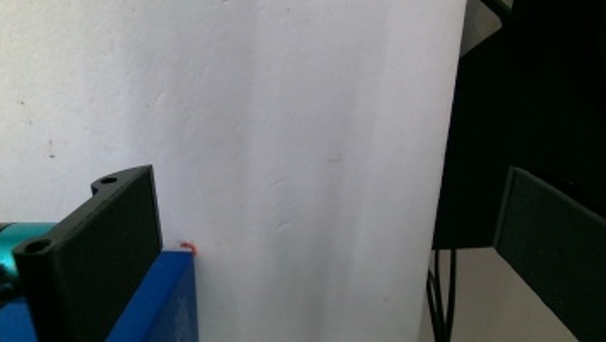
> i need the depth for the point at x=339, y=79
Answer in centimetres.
20 centimetres
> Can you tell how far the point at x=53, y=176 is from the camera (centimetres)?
21 centimetres
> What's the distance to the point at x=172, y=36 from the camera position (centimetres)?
19 centimetres
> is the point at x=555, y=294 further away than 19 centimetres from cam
No
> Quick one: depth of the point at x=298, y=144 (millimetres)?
208 millimetres
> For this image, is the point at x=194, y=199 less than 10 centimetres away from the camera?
No
